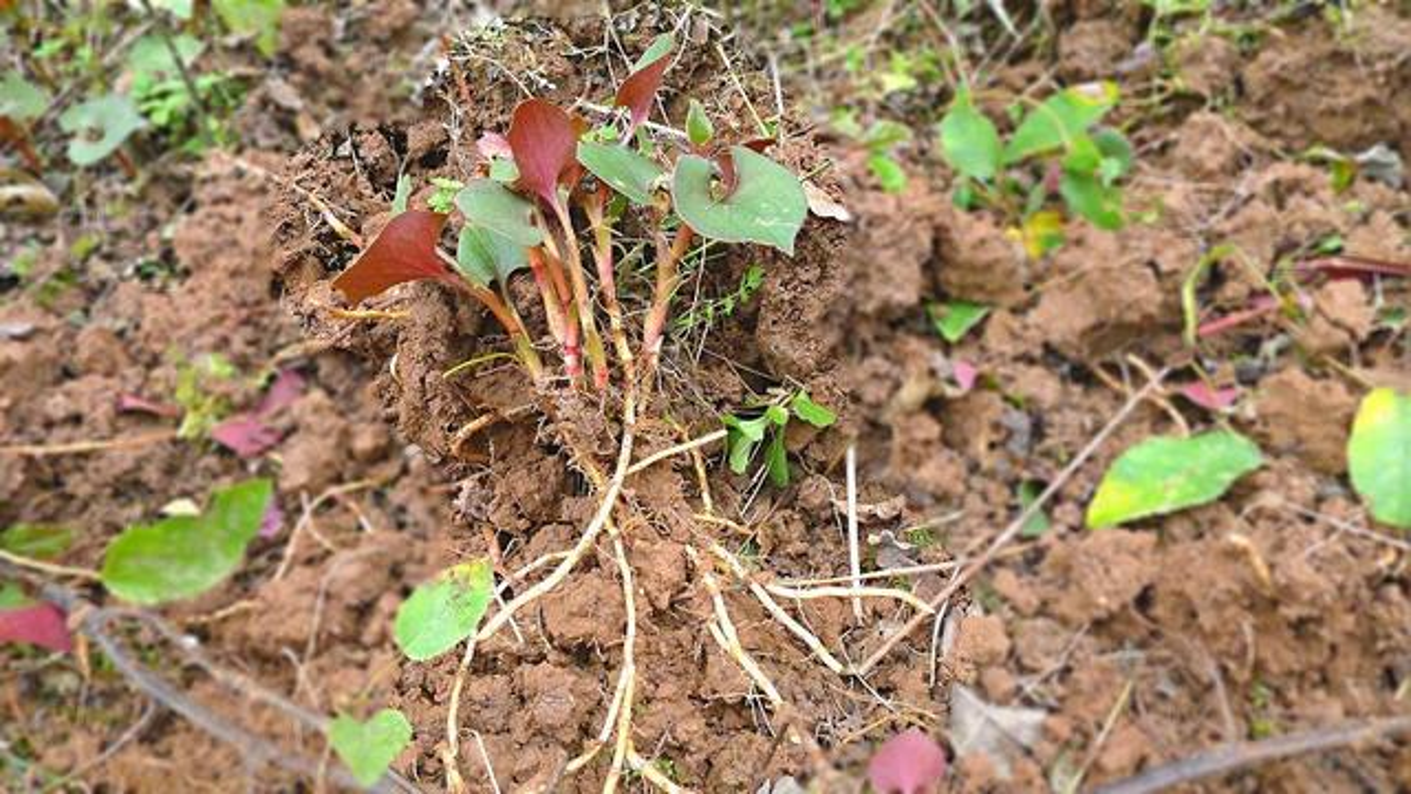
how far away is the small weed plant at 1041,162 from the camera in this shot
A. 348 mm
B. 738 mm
B
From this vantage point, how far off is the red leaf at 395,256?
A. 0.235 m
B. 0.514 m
B
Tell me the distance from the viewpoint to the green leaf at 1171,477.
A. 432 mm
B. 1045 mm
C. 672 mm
C
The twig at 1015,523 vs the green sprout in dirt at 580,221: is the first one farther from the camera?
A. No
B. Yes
B
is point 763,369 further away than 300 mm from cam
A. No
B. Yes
B
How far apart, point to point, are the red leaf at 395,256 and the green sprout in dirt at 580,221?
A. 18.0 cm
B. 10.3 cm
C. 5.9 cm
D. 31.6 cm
C
